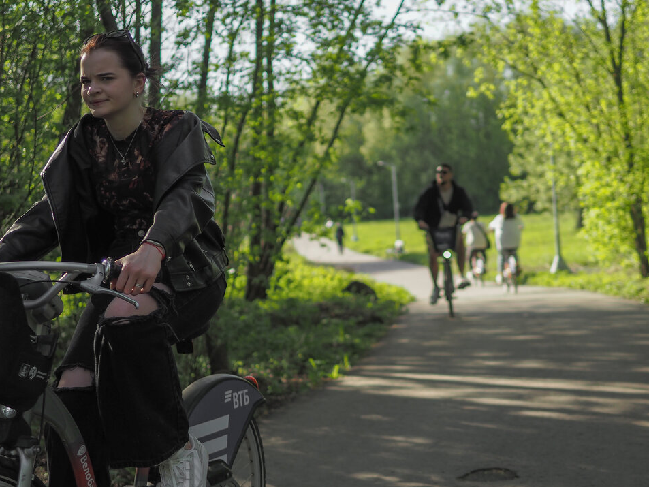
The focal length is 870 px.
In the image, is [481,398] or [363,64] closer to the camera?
[481,398]

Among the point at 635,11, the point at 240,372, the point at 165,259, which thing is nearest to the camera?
the point at 165,259

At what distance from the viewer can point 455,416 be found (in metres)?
5.84

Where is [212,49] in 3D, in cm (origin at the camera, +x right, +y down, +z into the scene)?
(-95, -165, 735)

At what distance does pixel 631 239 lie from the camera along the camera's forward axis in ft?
51.1

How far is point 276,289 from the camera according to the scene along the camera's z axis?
32.2ft

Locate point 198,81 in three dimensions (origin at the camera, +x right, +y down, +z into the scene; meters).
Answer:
(-1.01, -1.30, 6.96)

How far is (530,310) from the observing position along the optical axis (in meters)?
12.3

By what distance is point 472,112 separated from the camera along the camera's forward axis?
77046mm

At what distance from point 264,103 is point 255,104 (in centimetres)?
56

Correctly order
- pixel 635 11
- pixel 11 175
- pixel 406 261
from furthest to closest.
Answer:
pixel 406 261 → pixel 635 11 → pixel 11 175

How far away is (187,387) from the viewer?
123 inches

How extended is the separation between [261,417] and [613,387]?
262 centimetres

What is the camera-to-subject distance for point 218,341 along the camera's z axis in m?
7.00

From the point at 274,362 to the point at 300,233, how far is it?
2.21m

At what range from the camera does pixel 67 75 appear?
519 centimetres

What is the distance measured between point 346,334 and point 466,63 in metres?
8.47

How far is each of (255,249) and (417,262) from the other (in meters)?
30.2

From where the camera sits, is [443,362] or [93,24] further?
[443,362]

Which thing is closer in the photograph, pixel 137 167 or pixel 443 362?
pixel 137 167

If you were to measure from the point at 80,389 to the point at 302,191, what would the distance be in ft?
25.1

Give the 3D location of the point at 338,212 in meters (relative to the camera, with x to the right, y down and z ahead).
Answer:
(0.17, -0.38, 10.86)

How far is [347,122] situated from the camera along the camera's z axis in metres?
12.7
